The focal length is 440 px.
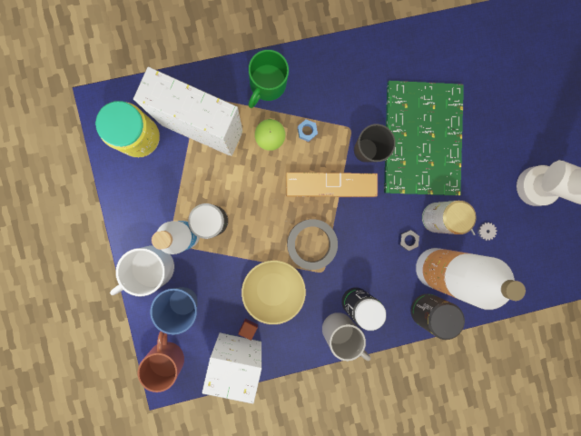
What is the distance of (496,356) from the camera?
74.69 inches

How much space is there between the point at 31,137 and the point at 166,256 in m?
1.24

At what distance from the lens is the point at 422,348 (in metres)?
1.88

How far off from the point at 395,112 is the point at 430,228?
261mm

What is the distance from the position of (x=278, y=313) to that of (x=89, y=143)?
53.4cm

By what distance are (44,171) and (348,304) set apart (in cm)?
145.4

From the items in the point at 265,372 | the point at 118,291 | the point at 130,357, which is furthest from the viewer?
the point at 130,357

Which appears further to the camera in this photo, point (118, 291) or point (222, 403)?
point (222, 403)

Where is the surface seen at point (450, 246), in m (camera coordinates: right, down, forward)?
(0.355, 0.063, 0.984)

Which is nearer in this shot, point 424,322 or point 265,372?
point 424,322

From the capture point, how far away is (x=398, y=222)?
3.203ft

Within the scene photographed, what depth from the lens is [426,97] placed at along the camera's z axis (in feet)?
3.17

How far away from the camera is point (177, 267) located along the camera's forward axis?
945 mm

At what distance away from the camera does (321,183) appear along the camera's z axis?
0.93 m

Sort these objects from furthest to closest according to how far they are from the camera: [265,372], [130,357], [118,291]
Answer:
[130,357], [265,372], [118,291]

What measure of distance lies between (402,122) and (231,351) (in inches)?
23.32

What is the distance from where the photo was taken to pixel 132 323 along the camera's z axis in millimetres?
939

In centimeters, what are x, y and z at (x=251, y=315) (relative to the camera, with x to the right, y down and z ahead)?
(-7.9, 20.0, 91.3)

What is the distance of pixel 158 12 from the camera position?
5.926ft

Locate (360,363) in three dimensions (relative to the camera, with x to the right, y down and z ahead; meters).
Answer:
(0.294, 0.609, 1.859)

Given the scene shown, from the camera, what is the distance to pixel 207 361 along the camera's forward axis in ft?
3.12

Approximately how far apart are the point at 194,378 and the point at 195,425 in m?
1.02
